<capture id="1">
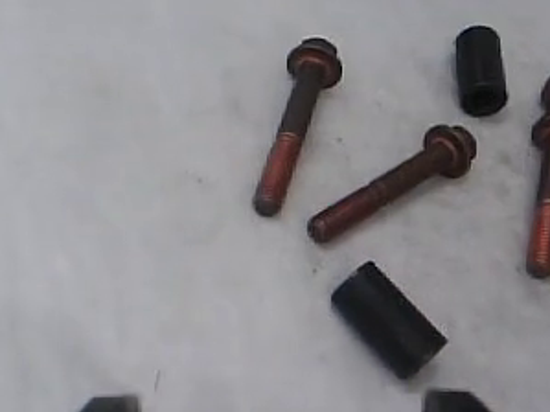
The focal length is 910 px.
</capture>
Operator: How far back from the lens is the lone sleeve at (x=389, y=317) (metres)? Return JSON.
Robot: {"result_m": 0.262}
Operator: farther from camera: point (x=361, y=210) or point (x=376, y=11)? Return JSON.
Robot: {"result": "point (x=376, y=11)"}
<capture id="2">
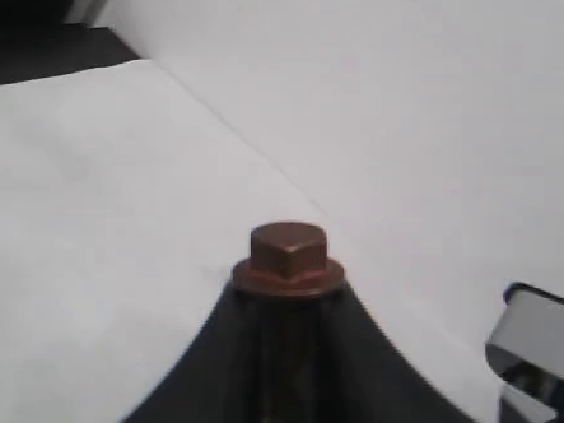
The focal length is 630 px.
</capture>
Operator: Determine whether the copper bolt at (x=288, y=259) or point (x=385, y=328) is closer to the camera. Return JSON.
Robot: {"result": "copper bolt at (x=288, y=259)"}
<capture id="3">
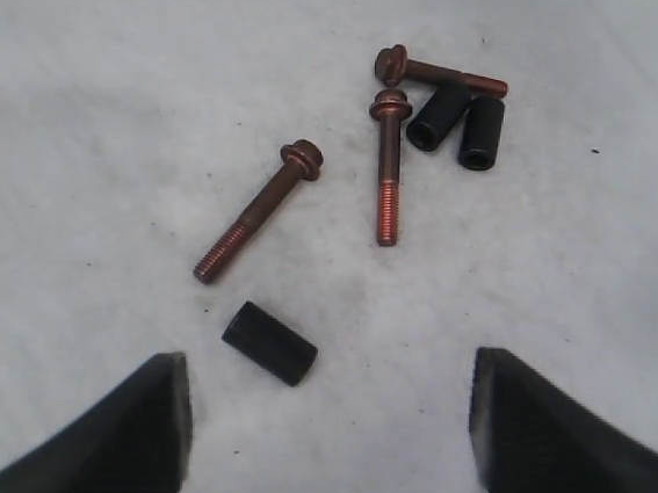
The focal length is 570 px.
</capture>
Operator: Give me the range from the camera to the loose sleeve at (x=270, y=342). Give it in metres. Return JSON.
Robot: {"result_m": 0.210}
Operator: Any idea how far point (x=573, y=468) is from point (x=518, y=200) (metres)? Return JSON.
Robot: {"result_m": 0.224}
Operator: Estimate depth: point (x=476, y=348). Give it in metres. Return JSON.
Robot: {"result_m": 0.254}
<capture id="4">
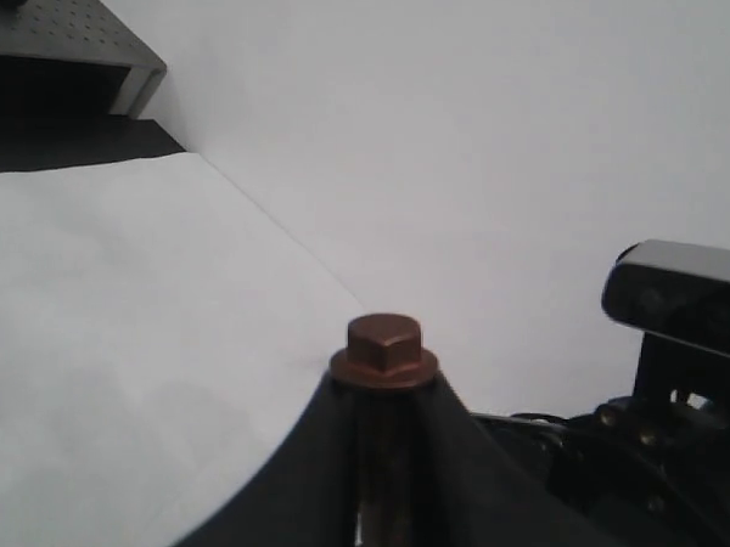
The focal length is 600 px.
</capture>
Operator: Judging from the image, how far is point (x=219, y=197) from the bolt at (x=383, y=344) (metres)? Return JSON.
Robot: {"result_m": 0.655}
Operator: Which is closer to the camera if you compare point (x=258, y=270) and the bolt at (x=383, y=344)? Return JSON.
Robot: {"result": "bolt at (x=383, y=344)"}
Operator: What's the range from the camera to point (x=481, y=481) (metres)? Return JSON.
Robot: {"result_m": 0.078}
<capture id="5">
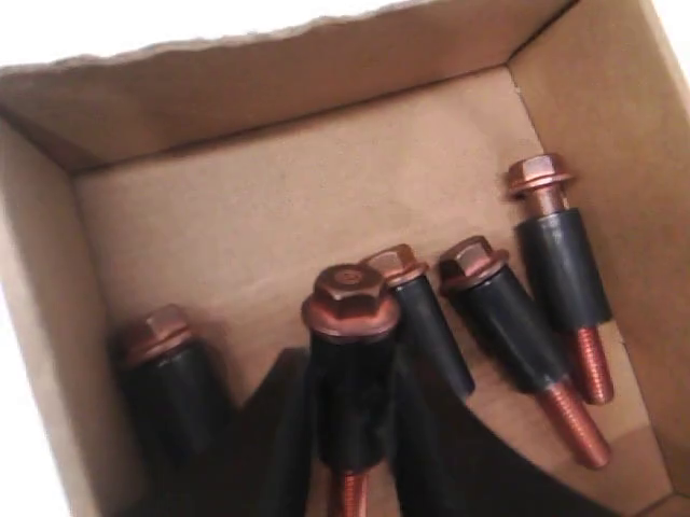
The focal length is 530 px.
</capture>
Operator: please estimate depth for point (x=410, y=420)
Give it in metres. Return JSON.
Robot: {"result_m": 0.090}
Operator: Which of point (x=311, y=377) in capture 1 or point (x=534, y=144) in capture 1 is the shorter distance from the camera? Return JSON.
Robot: {"result": "point (x=311, y=377) in capture 1"}
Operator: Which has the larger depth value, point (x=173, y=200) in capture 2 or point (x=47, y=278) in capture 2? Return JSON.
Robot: {"result": "point (x=173, y=200) in capture 2"}
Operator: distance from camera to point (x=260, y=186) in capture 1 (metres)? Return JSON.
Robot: {"result_m": 0.284}
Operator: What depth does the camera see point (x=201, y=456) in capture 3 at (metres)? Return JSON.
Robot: {"result_m": 0.205}
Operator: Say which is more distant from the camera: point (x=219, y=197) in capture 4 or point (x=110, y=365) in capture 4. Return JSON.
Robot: {"result": "point (x=219, y=197) in capture 4"}
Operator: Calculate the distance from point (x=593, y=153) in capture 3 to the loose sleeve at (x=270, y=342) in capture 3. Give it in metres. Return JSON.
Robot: {"result_m": 0.212}
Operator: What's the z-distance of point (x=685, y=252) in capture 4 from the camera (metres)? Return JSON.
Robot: {"result_m": 0.214}
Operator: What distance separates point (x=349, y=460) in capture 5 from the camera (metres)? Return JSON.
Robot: {"result_m": 0.104}
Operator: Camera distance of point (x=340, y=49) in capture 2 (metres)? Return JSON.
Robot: {"result_m": 0.645}
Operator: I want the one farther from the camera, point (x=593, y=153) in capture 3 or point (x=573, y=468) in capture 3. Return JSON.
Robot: {"result": "point (x=593, y=153) in capture 3"}
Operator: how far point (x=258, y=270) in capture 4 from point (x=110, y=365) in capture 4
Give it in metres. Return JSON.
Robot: {"result_m": 0.240}
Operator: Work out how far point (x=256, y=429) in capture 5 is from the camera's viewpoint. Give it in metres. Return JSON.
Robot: {"result_m": 0.082}
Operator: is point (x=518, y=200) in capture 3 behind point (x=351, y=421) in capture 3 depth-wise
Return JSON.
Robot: {"result": true}
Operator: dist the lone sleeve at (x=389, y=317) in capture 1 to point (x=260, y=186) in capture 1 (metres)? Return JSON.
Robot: {"result_m": 0.058}
